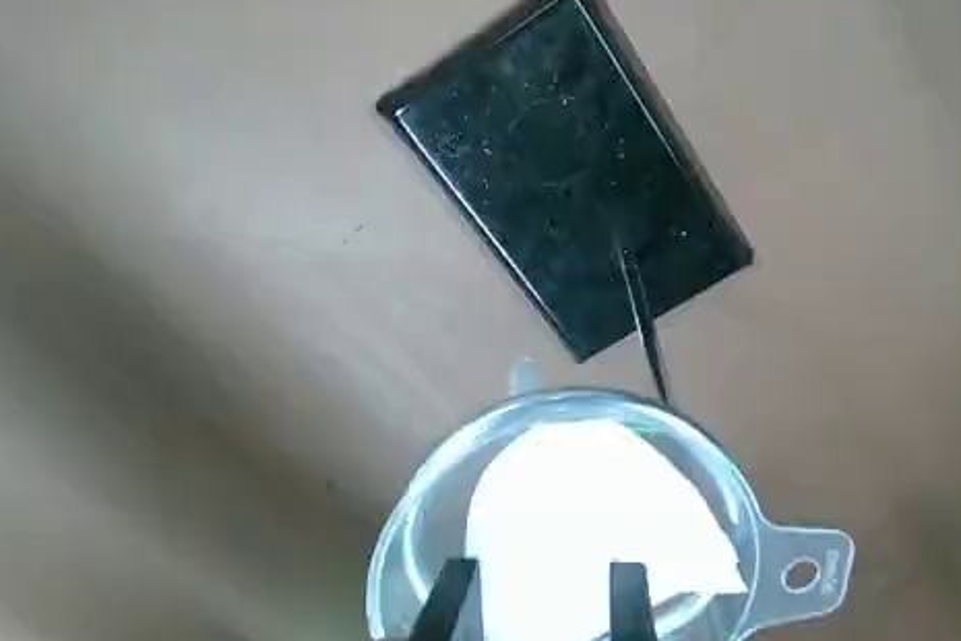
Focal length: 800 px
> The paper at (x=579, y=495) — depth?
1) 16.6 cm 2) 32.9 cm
1
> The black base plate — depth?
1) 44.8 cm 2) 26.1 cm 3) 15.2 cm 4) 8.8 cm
1
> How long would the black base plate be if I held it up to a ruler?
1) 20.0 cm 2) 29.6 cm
1
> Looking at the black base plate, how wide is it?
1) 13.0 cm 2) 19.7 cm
1
